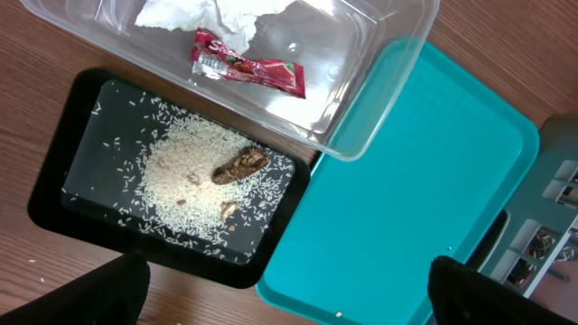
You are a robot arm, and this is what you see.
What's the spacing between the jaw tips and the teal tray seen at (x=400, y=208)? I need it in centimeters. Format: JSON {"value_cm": 37.8}
